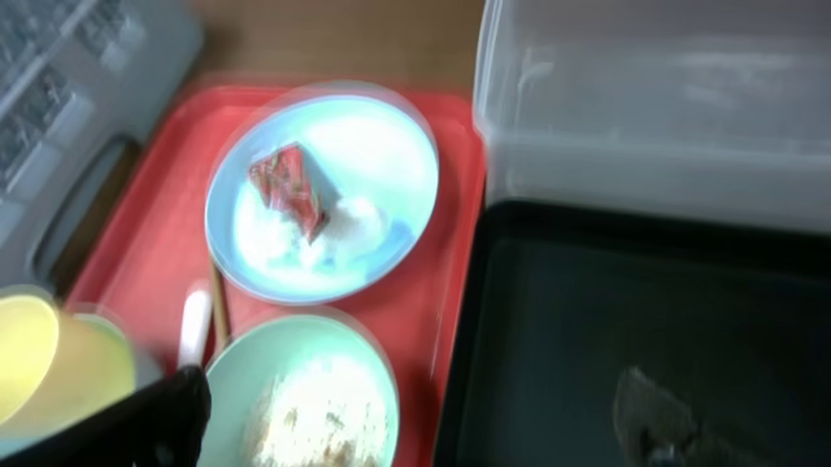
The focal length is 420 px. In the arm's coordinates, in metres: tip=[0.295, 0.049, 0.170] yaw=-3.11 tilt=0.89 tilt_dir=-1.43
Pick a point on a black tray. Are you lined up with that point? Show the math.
Black tray: at (607, 292)
Where the gripper would land if it went straight down: (448, 417)
Gap right in the image: about 0.104 m
Gap up in the image: about 0.077 m
Image right, in the arm's axes = (cos(yaw), sin(yaw)) = (cos(-3.11), sin(-3.11)) = (-1.000, -0.032)
Image up, in the arm's axes = (-sin(yaw), cos(yaw)) = (0.032, -1.000)
Move = gap right * image right + gap up * image up = 0.104 * (-1.000, -0.032) + 0.077 * (0.032, -1.000) = (-0.102, -0.080) m
Goal = tip + move = (0.295, 0.049) + (-0.102, -0.080) = (0.193, -0.031) m
Length of the move = sqrt((-0.102)^2 + (-0.080)^2) = 0.130 m
Lined up (within 0.02 m)? 0.130 >= 0.02, so no
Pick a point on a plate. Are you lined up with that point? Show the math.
Plate: at (361, 134)
Where the gripper would land if it went straight down: (448, 417)
Gap right in the image: about -0.068 m
Gap up in the image: about 0.221 m
Image right, in the arm's axes = (cos(yaw), sin(yaw)) = (cos(-3.11), sin(-3.11)) = (-1.000, -0.032)
Image up, in the arm's axes = (-sin(yaw), cos(yaw)) = (0.032, -1.000)
Move = gap right * image right + gap up * image up = -0.068 * (-1.000, -0.032) + 0.221 * (0.032, -1.000) = (0.075, -0.219) m
Goal = tip + move = (0.295, 0.049) + (0.075, -0.219) = (0.370, -0.170) m
Length of the move = sqrt(0.075^2 + (-0.219)^2) = 0.231 m
Lined up (within 0.02 m)? 0.231 >= 0.02, so no
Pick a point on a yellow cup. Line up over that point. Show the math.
Yellow cup: at (68, 370)
Where the gripper would land if it went straight down: (448, 417)
Gap right in the image: about -0.199 m
Gap up in the image: about 0.019 m
Image right, in the arm's axes = (cos(yaw), sin(yaw)) = (cos(-3.11), sin(-3.11)) = (-1.000, -0.032)
Image up, in the arm's axes = (-sin(yaw), cos(yaw)) = (0.032, -1.000)
Move = gap right * image right + gap up * image up = -0.199 * (-1.000, -0.032) + 0.019 * (0.032, -1.000) = (0.200, -0.013) m
Goal = tip + move = (0.295, 0.049) + (0.200, -0.013) = (0.495, 0.036) m
Length of the move = sqrt(0.200^2 + (-0.013)^2) = 0.200 m
Already lined up (within 0.02 m)? 0.200 >= 0.02, so no
